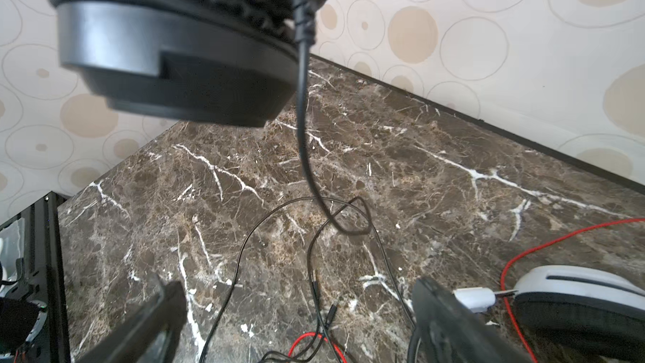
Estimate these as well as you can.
- To push the ear cup near [180, 64] out of the shot without it ever being centred, should the camera turn right or left?
a: left
b: right
- b
- Should an alarm that triggers when the white headphones near [582, 287] is right of the gripper in the camera view stay silent?
a: yes
b: no
- b
- If you traced a finger across the picture starting from its left side, would it hit the white headphones near [582, 287] after the ear cup near [180, 64]?
a: yes
b: no
- a
- If the photo were rotated 90 degrees clockwise, which would be further right: the ear cup near [180, 64] or the white headphones near [582, 287]?
a: the white headphones
b: the ear cup
- b
- If the image is covered over from the top downward, is the ear cup near [180, 64] hidden before the white headphones near [582, 287]?
a: no
b: yes
- b
